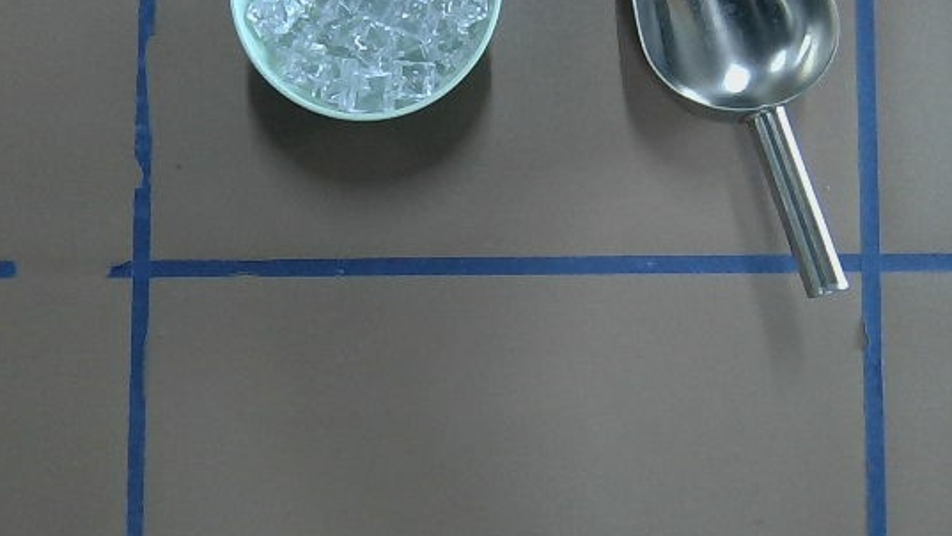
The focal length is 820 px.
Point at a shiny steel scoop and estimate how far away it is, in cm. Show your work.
Pixel: (736, 13)
Edge pixels: (704, 111), (838, 33)
Size in pixels = √((838 - 704)² + (111 - 33)²) = 155 px
Physical size ≈ 7.6 cm
Depth = focal length × physical size / size in pixels = 820 × 7.6 / 155 = 40.2 cm
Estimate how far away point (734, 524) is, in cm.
43.9
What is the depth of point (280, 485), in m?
0.45
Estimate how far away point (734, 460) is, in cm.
44.0
